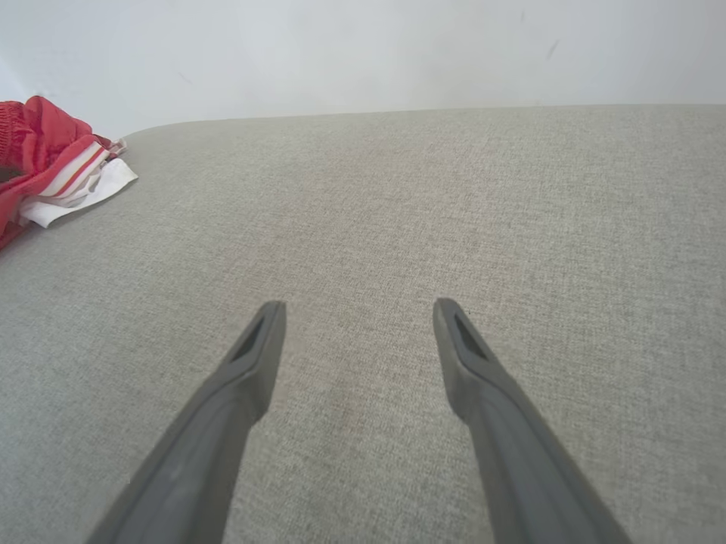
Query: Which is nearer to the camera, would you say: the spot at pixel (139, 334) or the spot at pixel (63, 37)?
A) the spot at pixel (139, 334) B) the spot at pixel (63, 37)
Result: A
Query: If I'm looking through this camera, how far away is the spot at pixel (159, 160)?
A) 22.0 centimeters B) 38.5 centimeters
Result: B
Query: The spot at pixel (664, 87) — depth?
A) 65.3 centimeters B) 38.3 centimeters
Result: B
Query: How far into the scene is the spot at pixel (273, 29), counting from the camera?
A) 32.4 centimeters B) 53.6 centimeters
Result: B
